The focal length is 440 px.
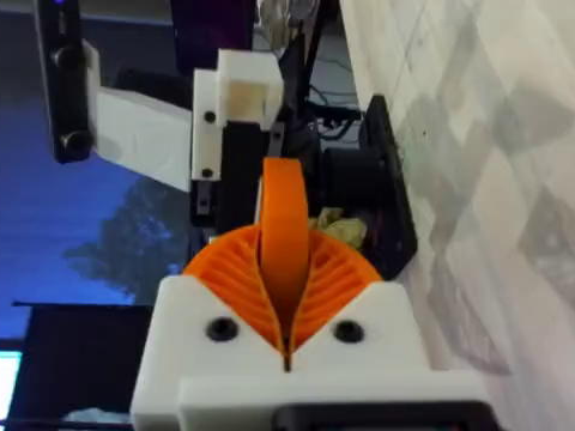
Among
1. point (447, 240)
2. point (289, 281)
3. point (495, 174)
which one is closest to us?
point (289, 281)

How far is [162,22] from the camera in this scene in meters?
2.838

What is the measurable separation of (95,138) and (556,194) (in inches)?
12.11

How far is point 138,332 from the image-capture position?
5.457 feet

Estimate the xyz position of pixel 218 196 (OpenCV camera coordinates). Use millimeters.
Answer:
(-47, -13, 296)

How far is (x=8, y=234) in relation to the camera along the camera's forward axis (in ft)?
6.951

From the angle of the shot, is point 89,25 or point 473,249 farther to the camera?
point 89,25

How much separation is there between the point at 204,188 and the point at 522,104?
0.210m

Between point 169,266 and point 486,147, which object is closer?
point 486,147

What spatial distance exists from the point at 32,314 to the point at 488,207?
5.829ft

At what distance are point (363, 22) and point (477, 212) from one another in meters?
0.365

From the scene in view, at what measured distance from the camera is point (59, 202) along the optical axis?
2226mm

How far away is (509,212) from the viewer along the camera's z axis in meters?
0.271

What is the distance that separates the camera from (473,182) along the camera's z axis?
1.019 ft

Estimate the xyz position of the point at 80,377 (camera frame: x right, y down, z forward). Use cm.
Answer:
(-73.8, 58.1, 155.4)

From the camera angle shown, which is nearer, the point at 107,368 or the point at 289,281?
the point at 289,281

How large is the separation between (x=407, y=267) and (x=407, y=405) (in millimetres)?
314

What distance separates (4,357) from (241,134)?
215.5 cm

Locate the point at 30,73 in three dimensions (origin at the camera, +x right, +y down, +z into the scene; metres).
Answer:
(-1.514, -0.838, 2.528)

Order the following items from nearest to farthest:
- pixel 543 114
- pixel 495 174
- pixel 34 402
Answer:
pixel 543 114 → pixel 495 174 → pixel 34 402

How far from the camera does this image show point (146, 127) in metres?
0.312

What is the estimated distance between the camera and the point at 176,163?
314 mm

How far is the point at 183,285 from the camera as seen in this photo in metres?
0.154
